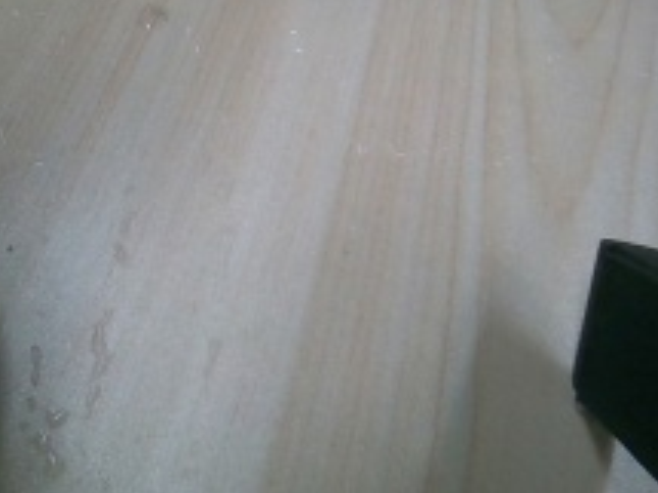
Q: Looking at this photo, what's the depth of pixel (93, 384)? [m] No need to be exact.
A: 0.09 m
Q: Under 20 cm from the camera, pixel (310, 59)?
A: Yes
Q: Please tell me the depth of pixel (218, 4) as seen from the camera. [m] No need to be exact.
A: 0.13 m
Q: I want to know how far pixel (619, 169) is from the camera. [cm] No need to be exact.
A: 13 cm
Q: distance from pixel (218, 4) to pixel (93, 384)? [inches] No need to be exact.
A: 3 in
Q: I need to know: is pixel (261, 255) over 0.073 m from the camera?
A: Yes
